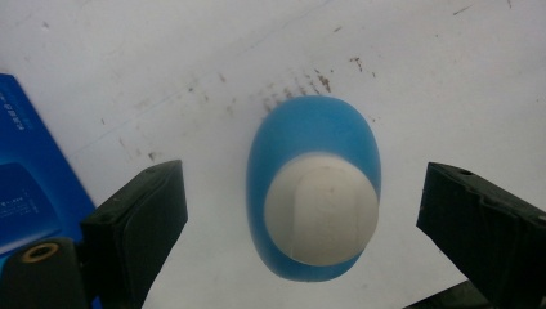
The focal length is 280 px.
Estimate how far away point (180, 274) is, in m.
0.289
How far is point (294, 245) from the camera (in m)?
0.074
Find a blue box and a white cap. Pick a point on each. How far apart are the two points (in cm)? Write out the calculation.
Blue box: at (47, 202), depth ≈ 23.6 cm
White cap: at (321, 209), depth ≈ 6.9 cm
Difference across the image ≈ 20.6 cm
Depth difference = 23.6 - 6.9 = 16.7 cm
Distance = sqrt(difference across the image^2 + depth difference^2) = sqrt(20.6^2 + 16.7^2) = 26.5 cm
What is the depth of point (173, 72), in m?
0.261
